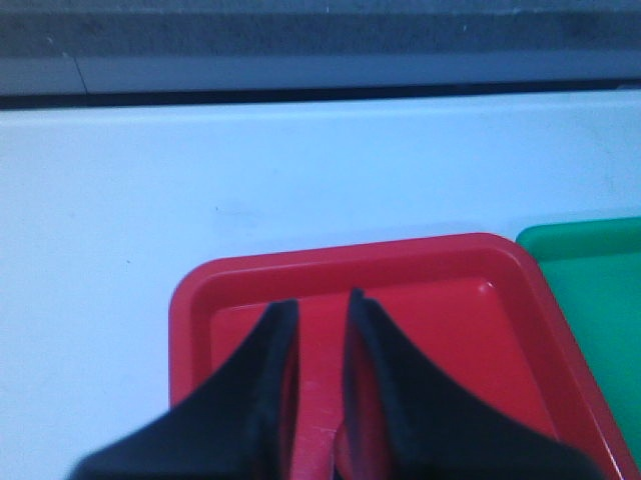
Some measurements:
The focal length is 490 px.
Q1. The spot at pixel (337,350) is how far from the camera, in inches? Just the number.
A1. 13.4

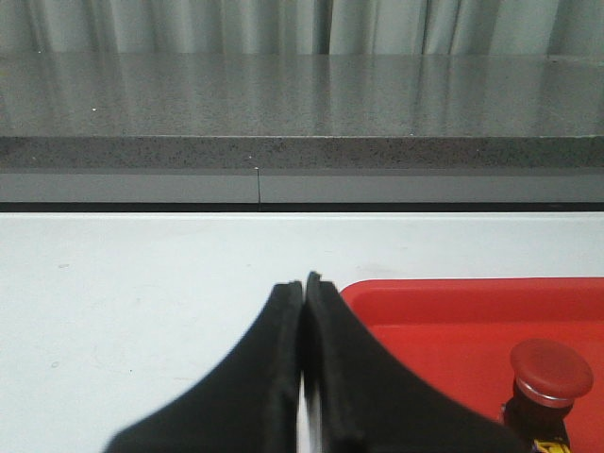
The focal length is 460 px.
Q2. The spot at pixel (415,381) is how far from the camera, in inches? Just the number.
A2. 2.9

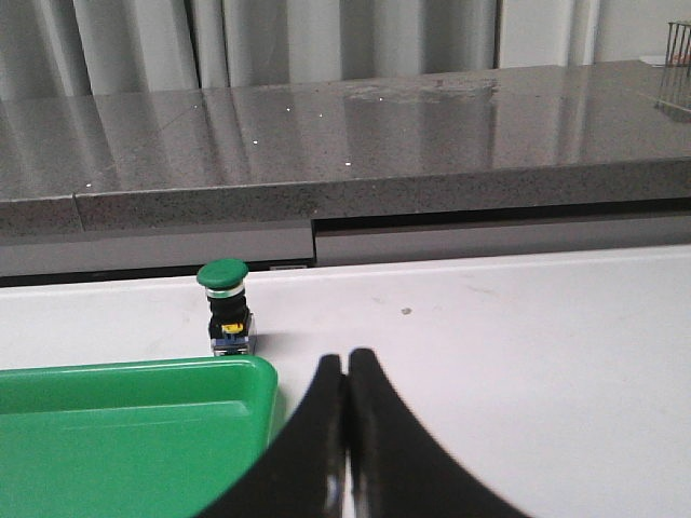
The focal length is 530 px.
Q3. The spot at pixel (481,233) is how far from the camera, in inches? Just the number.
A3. 22.0

